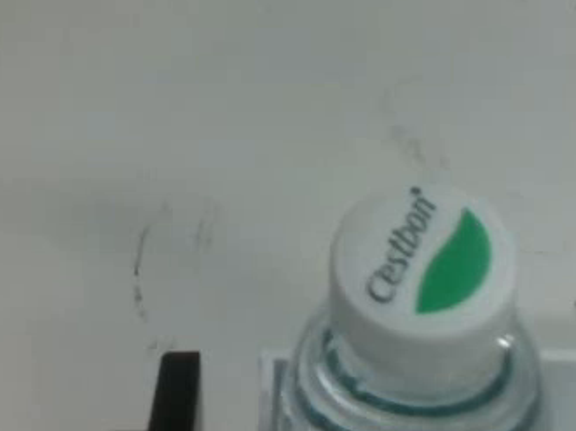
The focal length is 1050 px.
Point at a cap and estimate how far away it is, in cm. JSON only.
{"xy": [423, 255], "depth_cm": 18.0}
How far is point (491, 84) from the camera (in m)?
0.44
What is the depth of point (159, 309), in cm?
39.5
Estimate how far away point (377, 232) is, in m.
0.18
